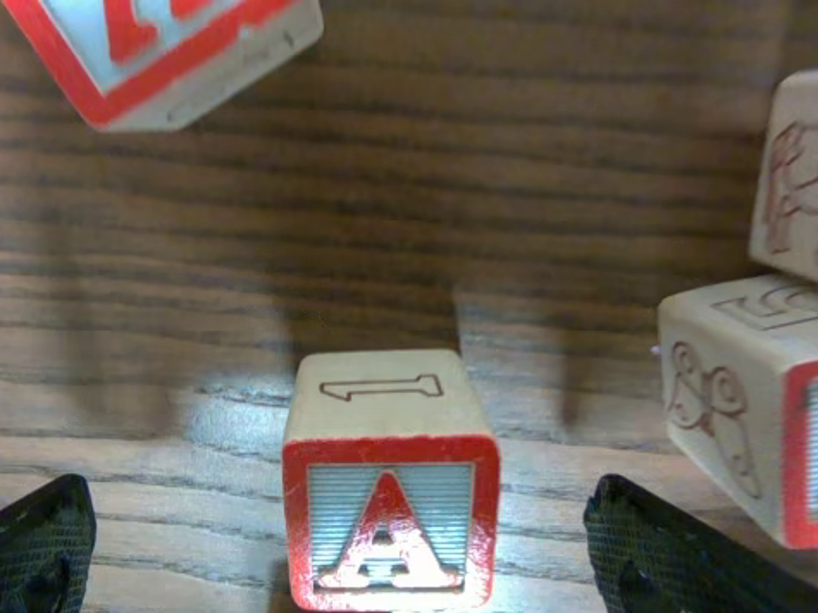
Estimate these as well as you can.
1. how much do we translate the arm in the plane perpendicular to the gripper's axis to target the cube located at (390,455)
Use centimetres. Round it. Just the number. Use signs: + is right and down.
1, -2
